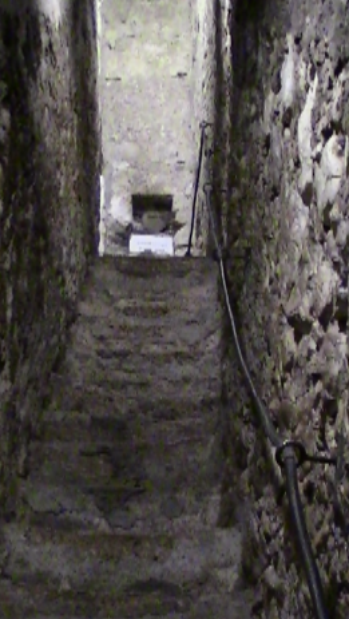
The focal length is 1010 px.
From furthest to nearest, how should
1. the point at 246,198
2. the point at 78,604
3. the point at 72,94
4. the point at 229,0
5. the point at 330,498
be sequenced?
the point at 72,94
the point at 229,0
the point at 246,198
the point at 78,604
the point at 330,498

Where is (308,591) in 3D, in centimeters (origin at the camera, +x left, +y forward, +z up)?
(-27, 204, -57)

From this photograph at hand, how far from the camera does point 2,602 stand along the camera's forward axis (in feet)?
9.15

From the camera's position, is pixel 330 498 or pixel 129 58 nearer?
pixel 330 498

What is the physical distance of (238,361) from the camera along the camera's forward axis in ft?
10.5

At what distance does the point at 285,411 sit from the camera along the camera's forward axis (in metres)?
2.40

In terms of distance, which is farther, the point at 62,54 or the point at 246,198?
the point at 62,54

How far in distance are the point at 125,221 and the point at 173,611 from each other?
669cm

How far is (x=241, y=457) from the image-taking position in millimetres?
3093

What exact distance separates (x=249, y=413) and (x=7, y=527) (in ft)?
2.71

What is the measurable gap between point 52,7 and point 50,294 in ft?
3.91

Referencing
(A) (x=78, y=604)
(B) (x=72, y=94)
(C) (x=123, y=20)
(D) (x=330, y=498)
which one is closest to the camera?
(D) (x=330, y=498)

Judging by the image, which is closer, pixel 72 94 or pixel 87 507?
pixel 87 507

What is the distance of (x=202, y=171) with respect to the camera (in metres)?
7.37

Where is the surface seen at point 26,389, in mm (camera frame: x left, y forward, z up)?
(506, 3431, -272)

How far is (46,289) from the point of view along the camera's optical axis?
12.7ft

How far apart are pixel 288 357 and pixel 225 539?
88 cm

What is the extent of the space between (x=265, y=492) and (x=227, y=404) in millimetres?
928

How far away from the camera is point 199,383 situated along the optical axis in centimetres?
405

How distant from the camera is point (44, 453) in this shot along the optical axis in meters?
3.54

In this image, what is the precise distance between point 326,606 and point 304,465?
1.29ft

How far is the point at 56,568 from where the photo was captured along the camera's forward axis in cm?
298

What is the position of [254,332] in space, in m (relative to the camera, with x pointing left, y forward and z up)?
(-0.23, 2.99, -0.07)
